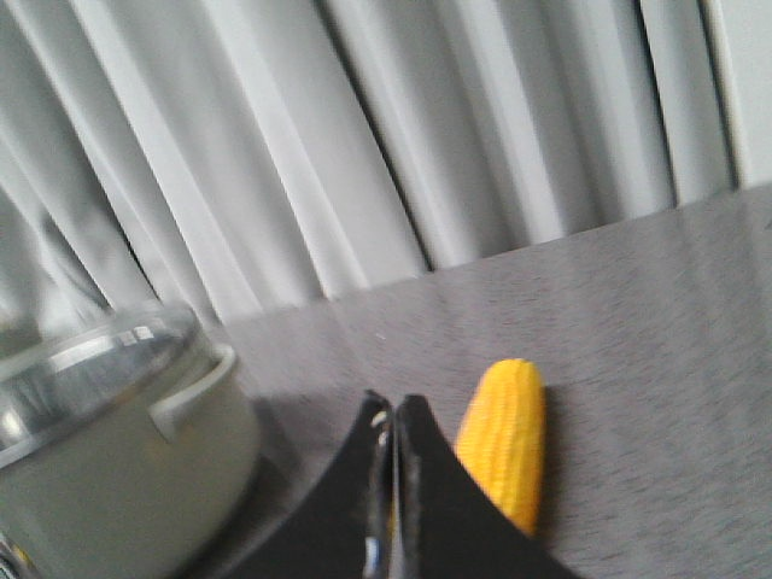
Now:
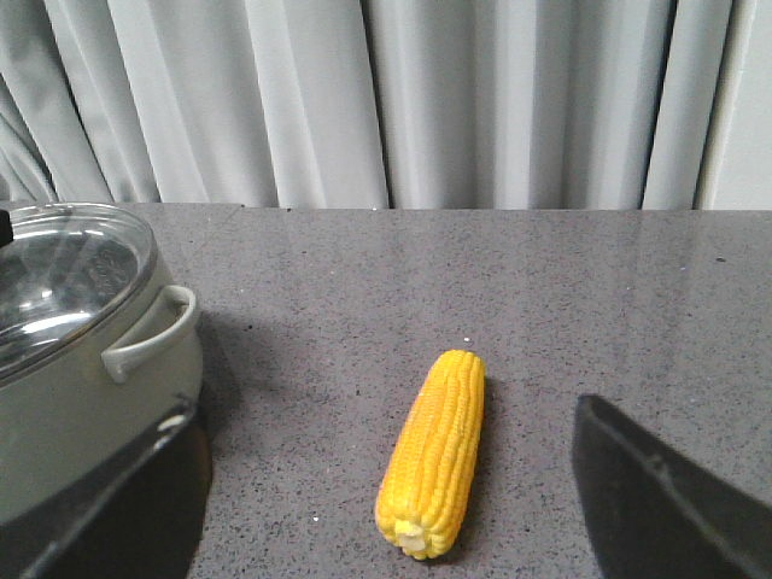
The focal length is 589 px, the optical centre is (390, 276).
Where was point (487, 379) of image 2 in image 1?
[547, 386]
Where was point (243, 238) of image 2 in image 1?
[295, 330]
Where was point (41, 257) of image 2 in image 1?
[104, 367]
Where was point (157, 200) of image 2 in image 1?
[217, 322]
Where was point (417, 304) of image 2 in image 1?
[466, 341]
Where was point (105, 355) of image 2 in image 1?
[153, 411]
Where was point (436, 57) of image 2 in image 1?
[434, 118]
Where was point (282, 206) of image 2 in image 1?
[329, 297]
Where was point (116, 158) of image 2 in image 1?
[176, 292]
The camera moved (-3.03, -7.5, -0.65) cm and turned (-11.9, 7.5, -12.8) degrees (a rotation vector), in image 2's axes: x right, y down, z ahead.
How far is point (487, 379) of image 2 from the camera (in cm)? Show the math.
Match in image 1: (547, 386)
Lens distortion: small
With the camera's turn undone = (547, 386) rotated by (11.9, -7.5, 12.8) degrees = (451, 284)
Disparity in y = 284 - 379 = -95 px
Pixels from centre = 284 - 276 = 8 px
Depth = (focal length * move down - pixels from centre * move ahead) / disparity = (589 * (-7.5) - 8 * (-0.65)) / (-95) = (-4417.5 - (-5.2)) / (-95) = -4412.3 / (-95) = 46.4 cm
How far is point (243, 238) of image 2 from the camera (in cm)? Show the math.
Match in image 1: (295, 330)
Lens distortion: small
With the camera's turn undone = (295, 330) rotated by (11.9, -7.5, 12.8) degrees = (217, 176)
Disparity in y = 176 - 238 = -62 px
Pixels from centre = 176 - 276 = -100 px
Depth = (focal length * move down - pixels from centre * move ahead) / disparity = (589 * (-7.5) - (-100) * (-0.65)) / (-62) = (-4417.5 - 65) / (-62) = -4482.5 / (-62) = 72.3 cm
